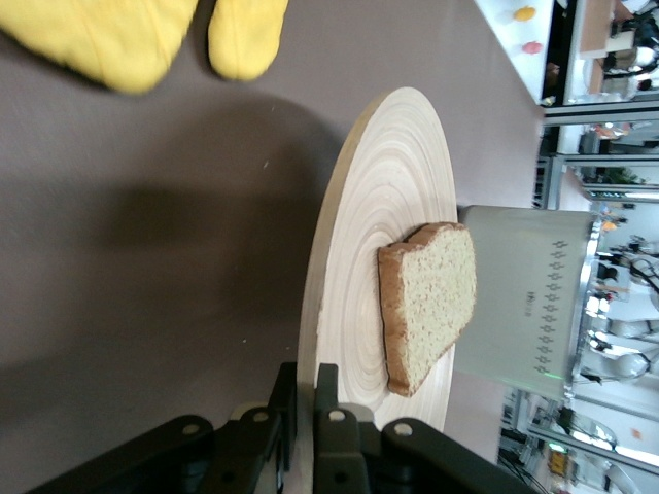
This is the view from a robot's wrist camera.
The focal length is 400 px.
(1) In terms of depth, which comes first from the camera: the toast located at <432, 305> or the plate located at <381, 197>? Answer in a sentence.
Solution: The plate is nearer.
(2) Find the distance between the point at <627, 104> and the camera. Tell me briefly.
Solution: Roughly 94.9 cm from the viewpoint.
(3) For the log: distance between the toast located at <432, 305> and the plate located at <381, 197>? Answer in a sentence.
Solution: It comes to 10.6 cm.
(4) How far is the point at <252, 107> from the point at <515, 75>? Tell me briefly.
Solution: Roughly 73.1 cm in a straight line.
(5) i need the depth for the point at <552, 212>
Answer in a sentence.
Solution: I'd estimate 51.0 cm.
